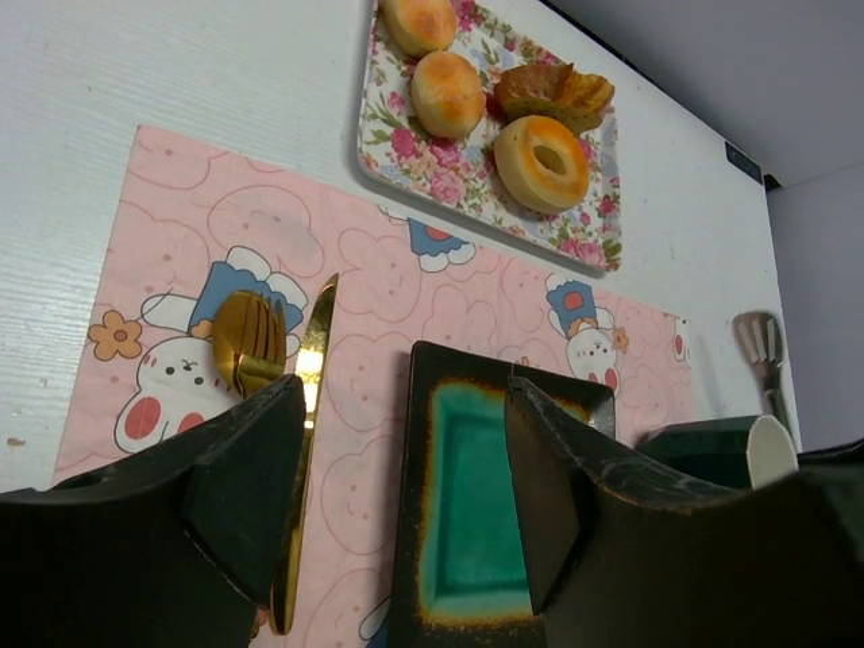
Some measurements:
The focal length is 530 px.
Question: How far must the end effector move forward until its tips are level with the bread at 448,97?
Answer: 307 mm

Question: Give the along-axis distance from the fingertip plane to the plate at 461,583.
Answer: 11 mm

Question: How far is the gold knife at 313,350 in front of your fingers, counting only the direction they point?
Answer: 121 mm

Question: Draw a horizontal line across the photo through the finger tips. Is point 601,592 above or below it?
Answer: Below

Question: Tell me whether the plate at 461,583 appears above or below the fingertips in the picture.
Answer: Below

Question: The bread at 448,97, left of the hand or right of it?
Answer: Right

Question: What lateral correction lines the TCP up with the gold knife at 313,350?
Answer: Left 64 mm

